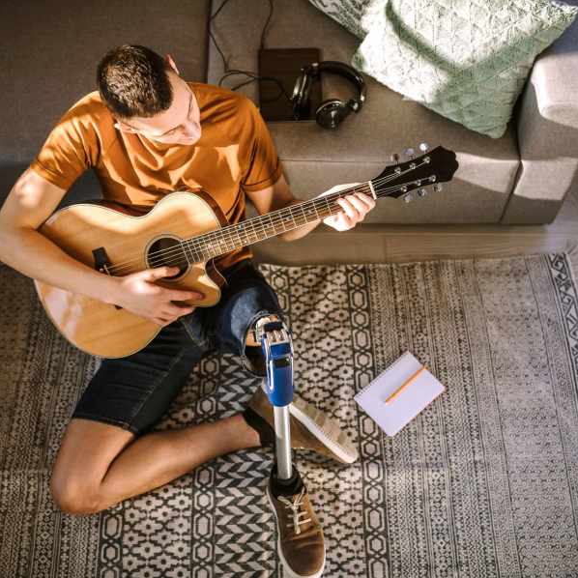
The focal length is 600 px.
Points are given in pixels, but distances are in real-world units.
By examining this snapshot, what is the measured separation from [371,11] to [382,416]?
1.25m

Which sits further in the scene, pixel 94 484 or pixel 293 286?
pixel 293 286

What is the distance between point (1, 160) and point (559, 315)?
6.11 ft

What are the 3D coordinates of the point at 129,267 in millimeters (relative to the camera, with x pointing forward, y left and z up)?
(1610, 430, 58)

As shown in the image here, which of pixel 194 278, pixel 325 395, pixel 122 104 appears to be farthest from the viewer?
pixel 325 395

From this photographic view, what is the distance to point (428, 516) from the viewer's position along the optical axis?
1784mm

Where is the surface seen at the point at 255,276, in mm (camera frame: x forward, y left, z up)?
(1691, 94, 34)

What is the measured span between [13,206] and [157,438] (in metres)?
0.76

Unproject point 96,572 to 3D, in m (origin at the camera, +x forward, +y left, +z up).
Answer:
(1.74, 0.56, -0.82)

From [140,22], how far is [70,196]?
65 cm

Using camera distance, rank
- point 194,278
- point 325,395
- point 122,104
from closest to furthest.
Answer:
point 122,104 → point 194,278 → point 325,395

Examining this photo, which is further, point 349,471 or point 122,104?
point 349,471

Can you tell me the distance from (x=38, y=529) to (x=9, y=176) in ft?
3.57

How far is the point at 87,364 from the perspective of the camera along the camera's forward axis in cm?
198

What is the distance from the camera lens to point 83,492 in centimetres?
166

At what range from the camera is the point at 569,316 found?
2.00 m

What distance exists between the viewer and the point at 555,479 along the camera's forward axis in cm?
181

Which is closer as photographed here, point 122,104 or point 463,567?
point 122,104

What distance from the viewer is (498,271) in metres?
2.08

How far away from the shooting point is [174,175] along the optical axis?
1543 mm

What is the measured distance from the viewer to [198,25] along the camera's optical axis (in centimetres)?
208

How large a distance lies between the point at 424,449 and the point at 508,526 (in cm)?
32

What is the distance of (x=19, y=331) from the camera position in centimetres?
202
